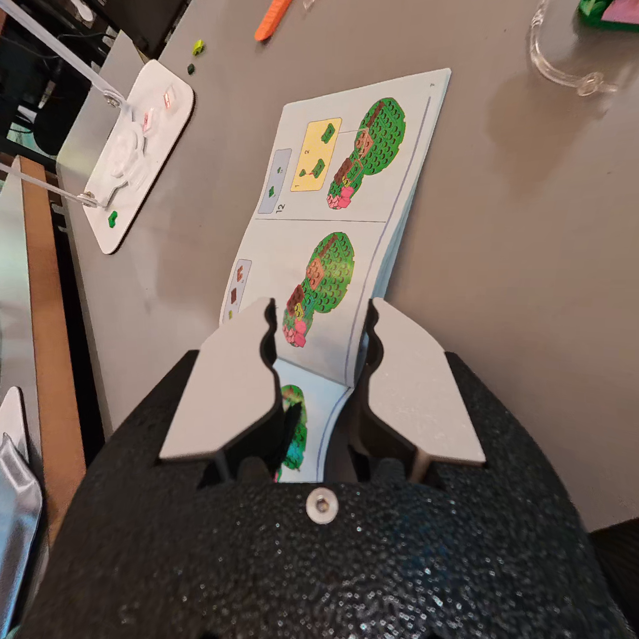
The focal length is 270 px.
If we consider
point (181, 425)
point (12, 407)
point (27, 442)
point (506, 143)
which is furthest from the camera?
point (12, 407)

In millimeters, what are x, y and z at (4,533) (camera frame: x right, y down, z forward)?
(-276, 187, 235)

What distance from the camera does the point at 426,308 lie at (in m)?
0.148

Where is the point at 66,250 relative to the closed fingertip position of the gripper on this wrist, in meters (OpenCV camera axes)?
(-0.415, -0.103, 0.296)

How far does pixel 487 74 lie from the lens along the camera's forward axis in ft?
0.482

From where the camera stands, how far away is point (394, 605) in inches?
1.54

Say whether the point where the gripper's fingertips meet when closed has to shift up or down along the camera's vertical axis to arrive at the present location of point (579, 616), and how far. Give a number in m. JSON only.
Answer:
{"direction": "down", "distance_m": 0.054}

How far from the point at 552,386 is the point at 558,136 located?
11.8 cm

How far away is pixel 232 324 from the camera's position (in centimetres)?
10.5

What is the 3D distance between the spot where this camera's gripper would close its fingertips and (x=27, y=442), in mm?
356

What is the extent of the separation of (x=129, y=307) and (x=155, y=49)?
16.08 inches

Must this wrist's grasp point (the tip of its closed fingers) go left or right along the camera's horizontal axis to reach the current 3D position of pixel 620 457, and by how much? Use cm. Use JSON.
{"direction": "right", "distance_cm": 11.7}

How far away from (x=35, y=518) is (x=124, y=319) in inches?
7.29

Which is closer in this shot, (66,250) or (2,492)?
(2,492)

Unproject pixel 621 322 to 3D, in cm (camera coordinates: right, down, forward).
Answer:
(12.3, 0.1, 11.0)

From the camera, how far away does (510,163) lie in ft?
0.447

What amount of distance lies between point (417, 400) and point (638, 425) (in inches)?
4.01

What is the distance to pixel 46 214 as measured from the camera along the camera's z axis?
16.88 inches

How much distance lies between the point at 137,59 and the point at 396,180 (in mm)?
470

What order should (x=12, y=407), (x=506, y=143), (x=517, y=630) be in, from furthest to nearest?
(x=12, y=407)
(x=506, y=143)
(x=517, y=630)

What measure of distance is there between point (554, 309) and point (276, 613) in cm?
14.7

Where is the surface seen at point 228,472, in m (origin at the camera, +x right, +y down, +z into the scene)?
(-0.022, 0.037, 0.066)

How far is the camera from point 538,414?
4.67 inches

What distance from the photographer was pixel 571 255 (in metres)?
0.120

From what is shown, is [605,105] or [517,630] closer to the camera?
[517,630]

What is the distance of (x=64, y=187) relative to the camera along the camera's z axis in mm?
465

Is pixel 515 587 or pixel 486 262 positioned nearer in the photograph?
pixel 515 587
